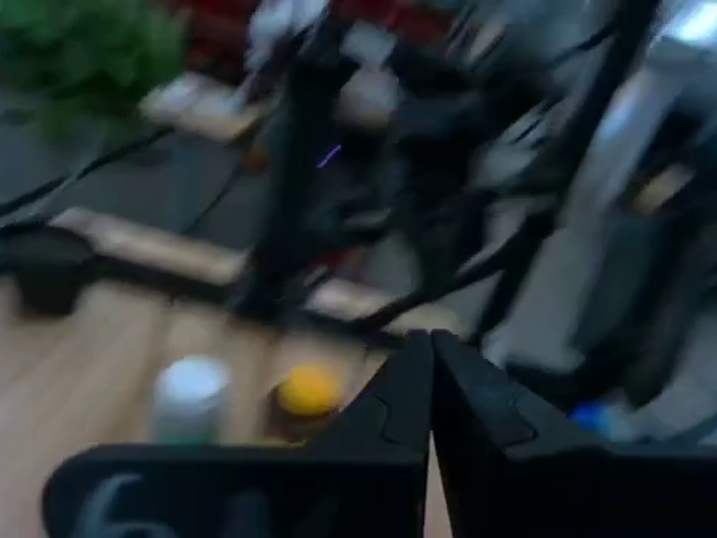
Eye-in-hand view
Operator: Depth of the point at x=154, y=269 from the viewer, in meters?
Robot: Approximately 0.792 m.
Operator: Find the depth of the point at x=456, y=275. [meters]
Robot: Approximately 0.358 m.
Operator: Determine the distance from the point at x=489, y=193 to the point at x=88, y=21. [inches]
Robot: Approximately 16.3 in.
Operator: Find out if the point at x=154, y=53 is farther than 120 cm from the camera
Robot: No.
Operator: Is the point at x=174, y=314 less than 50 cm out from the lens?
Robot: No.
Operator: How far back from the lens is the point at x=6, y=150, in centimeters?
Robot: Approximately 283.3 cm.
